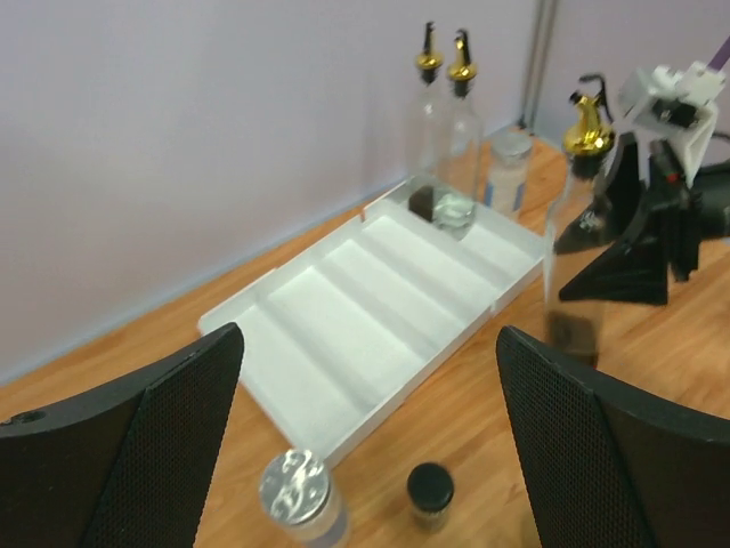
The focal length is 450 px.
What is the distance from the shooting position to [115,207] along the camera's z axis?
0.58 meters

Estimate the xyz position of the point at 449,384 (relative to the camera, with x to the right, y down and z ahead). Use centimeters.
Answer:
(9.7, 13.4, 55.8)

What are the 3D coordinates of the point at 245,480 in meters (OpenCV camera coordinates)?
(-0.145, 0.231, 0.504)

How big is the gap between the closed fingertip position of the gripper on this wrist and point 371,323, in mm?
475

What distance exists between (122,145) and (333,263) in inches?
12.76

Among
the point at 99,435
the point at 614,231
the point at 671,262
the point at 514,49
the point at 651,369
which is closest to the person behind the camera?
the point at 99,435

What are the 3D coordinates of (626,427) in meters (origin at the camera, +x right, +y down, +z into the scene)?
(0.043, 0.025, 0.075)

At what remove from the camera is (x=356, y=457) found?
0.51 meters

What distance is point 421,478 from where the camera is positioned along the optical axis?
0.39 meters

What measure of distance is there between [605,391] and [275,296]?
610 millimetres

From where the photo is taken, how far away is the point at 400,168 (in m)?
0.84

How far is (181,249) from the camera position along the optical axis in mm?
674

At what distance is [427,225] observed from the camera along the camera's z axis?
27.94 inches

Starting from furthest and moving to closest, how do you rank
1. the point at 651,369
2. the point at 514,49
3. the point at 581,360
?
the point at 514,49 > the point at 651,369 > the point at 581,360

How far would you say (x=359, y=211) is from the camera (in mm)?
786

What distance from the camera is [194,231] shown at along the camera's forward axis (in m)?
0.67

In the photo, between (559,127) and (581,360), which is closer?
(581,360)

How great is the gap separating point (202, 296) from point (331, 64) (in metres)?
0.40

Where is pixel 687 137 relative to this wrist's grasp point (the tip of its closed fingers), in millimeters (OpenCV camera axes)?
(203, -110, 133)

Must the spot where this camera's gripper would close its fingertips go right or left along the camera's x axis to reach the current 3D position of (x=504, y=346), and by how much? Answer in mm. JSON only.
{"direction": "right", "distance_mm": 43}

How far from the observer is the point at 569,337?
43.2 cm

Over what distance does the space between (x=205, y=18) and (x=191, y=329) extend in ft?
1.34

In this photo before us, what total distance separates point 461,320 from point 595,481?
0.53m

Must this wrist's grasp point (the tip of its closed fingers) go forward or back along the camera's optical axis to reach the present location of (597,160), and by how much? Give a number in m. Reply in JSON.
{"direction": "forward", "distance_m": 0.167}

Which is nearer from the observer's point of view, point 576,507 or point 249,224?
point 576,507

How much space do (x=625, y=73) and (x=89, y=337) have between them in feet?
3.12

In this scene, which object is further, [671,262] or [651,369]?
[651,369]
